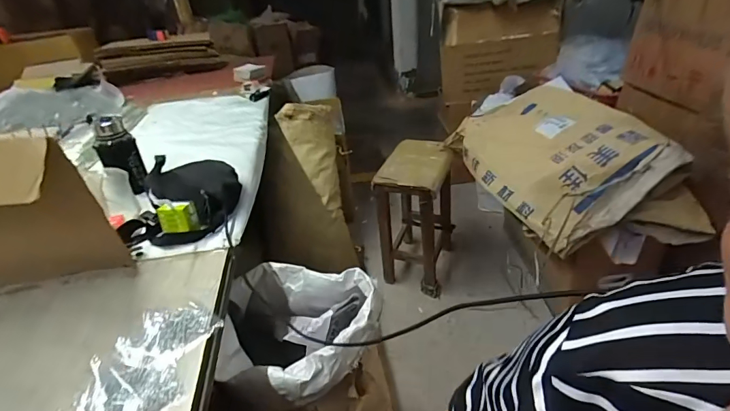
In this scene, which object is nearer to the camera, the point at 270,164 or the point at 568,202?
the point at 568,202

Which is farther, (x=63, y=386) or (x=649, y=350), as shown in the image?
(x=63, y=386)

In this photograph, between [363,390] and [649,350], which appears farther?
[363,390]

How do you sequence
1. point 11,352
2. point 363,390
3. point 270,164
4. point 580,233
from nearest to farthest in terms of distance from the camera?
1. point 11,352
2. point 363,390
3. point 580,233
4. point 270,164

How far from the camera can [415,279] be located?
1748 millimetres

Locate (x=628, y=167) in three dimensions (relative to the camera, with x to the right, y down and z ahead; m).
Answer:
(0.720, -0.105, 1.098)

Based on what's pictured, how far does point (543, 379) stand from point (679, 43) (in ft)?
4.965

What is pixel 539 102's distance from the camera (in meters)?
1.604

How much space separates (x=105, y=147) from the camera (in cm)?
93.4

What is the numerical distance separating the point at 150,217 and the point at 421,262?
1.089 m

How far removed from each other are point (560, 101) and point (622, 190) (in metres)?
0.624

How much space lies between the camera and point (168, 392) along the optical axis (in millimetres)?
486

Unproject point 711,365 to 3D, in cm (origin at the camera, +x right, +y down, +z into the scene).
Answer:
(14.0, 6.5, 16.2)

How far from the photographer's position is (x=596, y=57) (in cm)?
191.9

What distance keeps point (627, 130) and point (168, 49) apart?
85.54 inches

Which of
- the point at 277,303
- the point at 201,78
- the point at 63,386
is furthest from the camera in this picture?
the point at 201,78

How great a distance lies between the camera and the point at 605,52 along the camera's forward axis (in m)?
1.981

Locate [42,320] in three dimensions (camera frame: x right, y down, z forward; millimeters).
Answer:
(-508, 182, 632)

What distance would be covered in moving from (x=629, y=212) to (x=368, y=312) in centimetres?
81.2

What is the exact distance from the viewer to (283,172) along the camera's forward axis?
1597mm

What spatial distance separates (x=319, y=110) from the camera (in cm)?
170.9

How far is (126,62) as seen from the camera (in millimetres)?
2153

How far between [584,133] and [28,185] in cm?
135.0
